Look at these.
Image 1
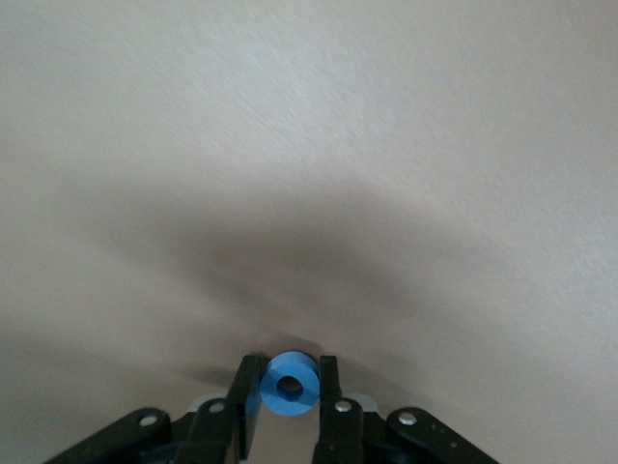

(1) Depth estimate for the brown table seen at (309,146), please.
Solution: The scene depth at the brown table seen at (309,146) is 146 millimeters.
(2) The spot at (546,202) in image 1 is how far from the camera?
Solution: The spot at (546,202) in image 1 has a depth from the camera of 152 millimeters.
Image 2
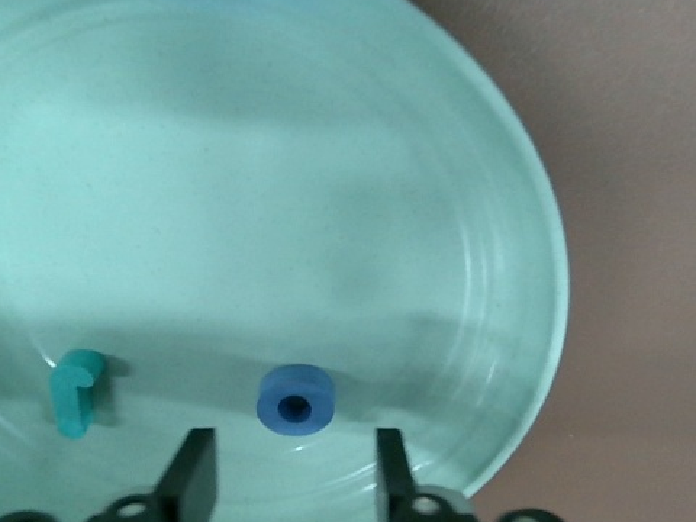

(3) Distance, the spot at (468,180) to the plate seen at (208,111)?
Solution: distance from the spot at (468,180) to the plate seen at (208,111) is roughly 69 millimeters
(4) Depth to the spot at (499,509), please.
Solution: The spot at (499,509) has a depth from the camera of 218 millimeters.
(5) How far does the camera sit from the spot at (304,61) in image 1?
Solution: The spot at (304,61) in image 1 is at a depth of 140 millimeters.
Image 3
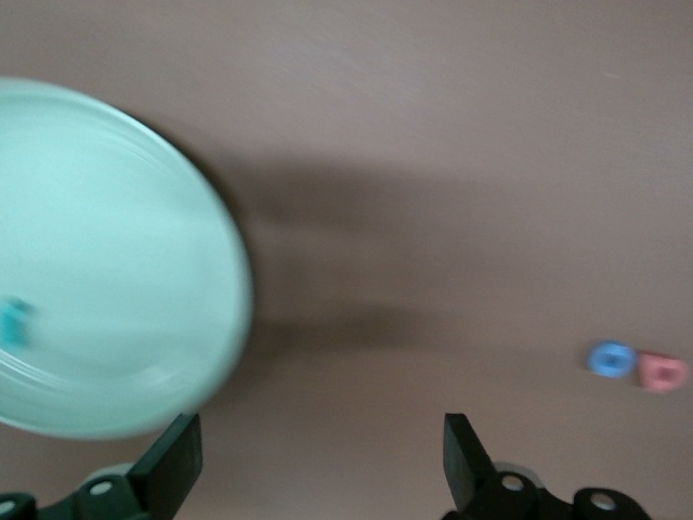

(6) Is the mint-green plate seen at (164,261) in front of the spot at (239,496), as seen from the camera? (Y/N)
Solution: Y.
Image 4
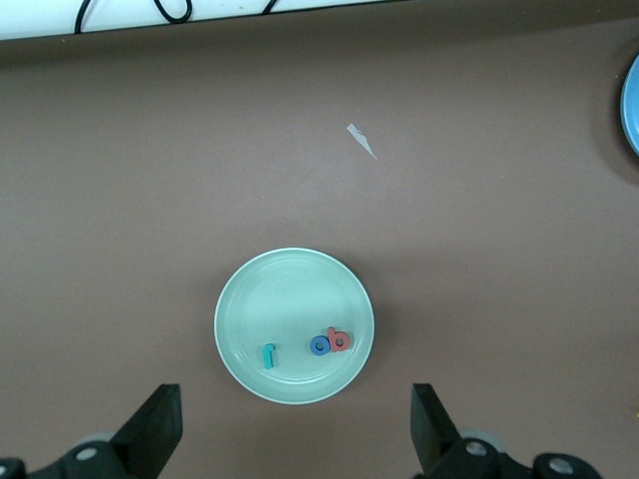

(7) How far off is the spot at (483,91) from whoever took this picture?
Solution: The camera sees the spot at (483,91) at a depth of 481 millimeters.
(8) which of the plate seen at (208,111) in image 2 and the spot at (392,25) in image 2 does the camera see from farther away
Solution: Comparing the plate seen at (208,111) in image 2 with the spot at (392,25) in image 2, the object at greater depth is the plate seen at (208,111) in image 2.
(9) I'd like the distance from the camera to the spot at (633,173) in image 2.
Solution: The camera is separated from the spot at (633,173) in image 2 by 154 millimeters.
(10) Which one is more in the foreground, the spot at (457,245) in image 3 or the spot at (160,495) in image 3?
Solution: Of the spot at (160,495) in image 3 and the spot at (457,245) in image 3, the one nearer the lens is the spot at (160,495) in image 3.
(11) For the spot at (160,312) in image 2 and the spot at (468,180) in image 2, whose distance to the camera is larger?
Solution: As for the spot at (160,312) in image 2 and the spot at (468,180) in image 2, the farther away is the spot at (160,312) in image 2.
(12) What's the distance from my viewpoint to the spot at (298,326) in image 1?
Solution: Measured from the camera, the spot at (298,326) in image 1 is 159 millimeters away.
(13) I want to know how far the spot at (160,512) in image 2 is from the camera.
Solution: In camera coordinates, the spot at (160,512) in image 2 has a depth of 115 millimeters.
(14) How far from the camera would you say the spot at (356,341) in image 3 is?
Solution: Measured from the camera, the spot at (356,341) in image 3 is 272 millimeters away.
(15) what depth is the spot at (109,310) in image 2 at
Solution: Seen from the camera, the spot at (109,310) in image 2 lies at a depth of 168 millimeters.
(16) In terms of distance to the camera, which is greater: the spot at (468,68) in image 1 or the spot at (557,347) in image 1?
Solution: From the camera's viewpoint, the farther of the spot at (468,68) in image 1 and the spot at (557,347) in image 1 is the spot at (557,347) in image 1.
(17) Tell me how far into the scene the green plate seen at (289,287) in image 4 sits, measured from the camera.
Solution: The distance from the camera to the green plate seen at (289,287) in image 4 is 499 millimeters.
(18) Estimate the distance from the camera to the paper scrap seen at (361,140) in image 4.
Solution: By my estimate, the paper scrap seen at (361,140) in image 4 is 488 millimeters from the camera.
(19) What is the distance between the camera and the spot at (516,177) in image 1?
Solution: The camera is separated from the spot at (516,177) in image 1 by 150 millimeters.
